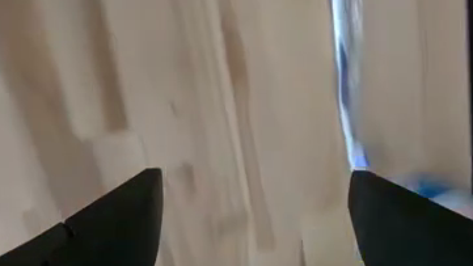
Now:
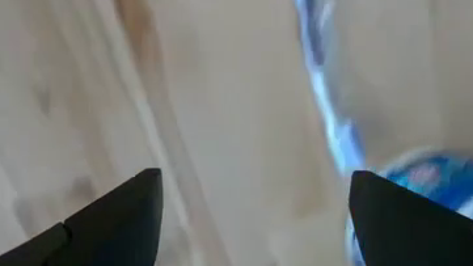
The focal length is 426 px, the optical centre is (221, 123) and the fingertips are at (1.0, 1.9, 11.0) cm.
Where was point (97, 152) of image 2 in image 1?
[200, 147]
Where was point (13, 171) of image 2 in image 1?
[147, 151]
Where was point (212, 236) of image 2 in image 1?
[264, 214]
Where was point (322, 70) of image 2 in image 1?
[348, 111]
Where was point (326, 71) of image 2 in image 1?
[351, 112]
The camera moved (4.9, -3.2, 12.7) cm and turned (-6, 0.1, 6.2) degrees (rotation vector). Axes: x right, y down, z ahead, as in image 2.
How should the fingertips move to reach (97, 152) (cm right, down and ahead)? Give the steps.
Match in image 1: (200, 147)
Lens distortion: small
Without the rotation = (200, 147) rotated by (6, -0.1, -6.2) degrees = (200, 105)
Parallax in x = 200 - 97 = 103 px
Pixels from centre = 200 - 221 = -21 px
Depth = (focal length * move right - pixels from centre * move ahead) / parallax = (426 * 4.9 - (-21) * 12.7) / 103 = (2087.4 - (-266.7)) / 103 = 2354.1 / 103 = 22.9 cm
Right of the camera = (x - centre x) * depth / focal length = (97 - 221) * 22.9 / 426 = -6.7 cm
Down from the camera = (y - centre y) * depth / focal length = (152 - 123) * 22.9 / 426 = 1.6 cm
From the fingertips = (right, down, depth) - fingertips = (-6.7, 1.6, 22.9) - (1.0, 1.9, 11.0) = (-7.7, -0.3, 11.9) cm
Would closing now pinch that exact spot? no
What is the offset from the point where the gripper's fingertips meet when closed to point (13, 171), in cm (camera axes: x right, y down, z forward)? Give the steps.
Match in image 1: (147, 151)
Lens distortion: small
Without the rotation = (147, 151) rotated by (6, -0.1, -6.2) degrees = (147, 114)
Parallax in x = 147 - 13 = 134 px
Pixels from centre = 147 - 221 = -74 px
Depth = (focal length * move right - pixels from centre * move ahead) / parallax = (426 * 4.9 - (-74) * 12.7) / 134 = (2087.4 - (-939.8)) / 134 = 3027.2 / 134 = 22.6 cm
Right of the camera = (x - centre x) * depth / focal length = (13 - 221) * 22.6 / 426 = -11.0 cm
Down from the camera = (y - centre y) * depth / focal length = (171 - 123) * 22.6 / 426 = 2.5 cm
From the fingertips = (right, down, depth) - fingertips = (-11.0, 2.5, 22.6) - (1.0, 1.9, 11.0) = (-12.0, 0.6, 11.6) cm
Would closing now pinch that exact spot? no
